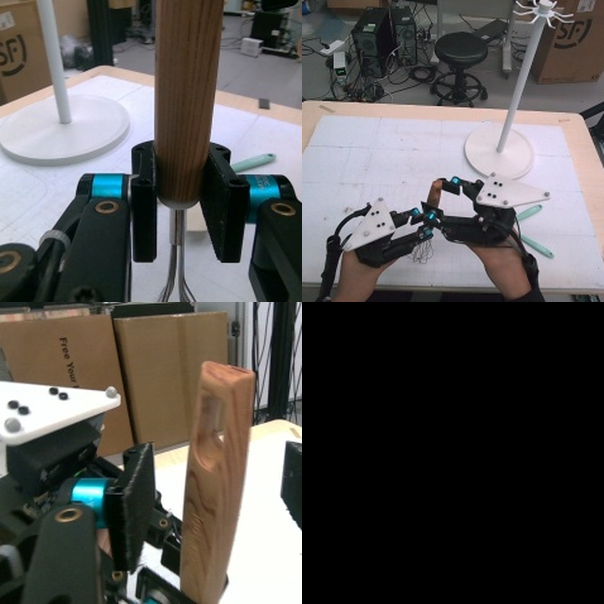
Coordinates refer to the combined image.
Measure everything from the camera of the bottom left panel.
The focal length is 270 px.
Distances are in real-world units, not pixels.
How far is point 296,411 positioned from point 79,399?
262.0 centimetres

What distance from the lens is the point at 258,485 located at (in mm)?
473

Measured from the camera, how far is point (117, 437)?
2.018 metres

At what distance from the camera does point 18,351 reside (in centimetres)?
160.8

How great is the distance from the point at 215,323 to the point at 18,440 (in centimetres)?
196.1

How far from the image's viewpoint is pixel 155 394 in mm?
1884

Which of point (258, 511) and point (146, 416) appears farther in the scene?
point (146, 416)

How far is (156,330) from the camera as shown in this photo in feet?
5.631

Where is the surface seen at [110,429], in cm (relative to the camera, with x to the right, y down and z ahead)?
(-27.7, -16.3, 197.7)

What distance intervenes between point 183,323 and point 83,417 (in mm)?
1808

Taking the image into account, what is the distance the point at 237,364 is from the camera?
6.662 ft

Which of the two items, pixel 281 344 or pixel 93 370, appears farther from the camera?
pixel 93 370

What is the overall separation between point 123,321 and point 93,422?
1.673 meters

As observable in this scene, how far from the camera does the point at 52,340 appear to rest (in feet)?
5.368

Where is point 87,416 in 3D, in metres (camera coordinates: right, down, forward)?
(-0.033, -0.020, 0.151)

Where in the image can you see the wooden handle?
[217,477]

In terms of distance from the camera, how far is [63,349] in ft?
5.488
